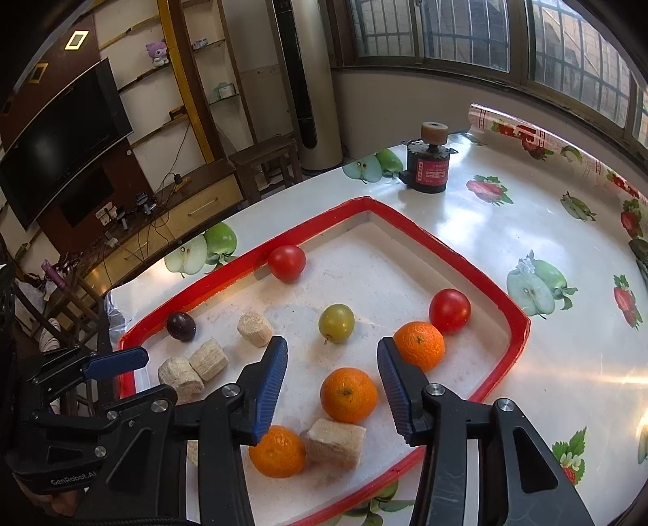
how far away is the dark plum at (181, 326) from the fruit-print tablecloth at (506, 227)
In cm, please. 36.2 cm
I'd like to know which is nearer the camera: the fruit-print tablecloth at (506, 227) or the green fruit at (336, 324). the green fruit
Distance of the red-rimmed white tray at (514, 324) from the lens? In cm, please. 14.9 cm
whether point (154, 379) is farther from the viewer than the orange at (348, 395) yes
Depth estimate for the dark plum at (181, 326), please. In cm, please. 18.7 cm
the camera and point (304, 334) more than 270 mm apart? no
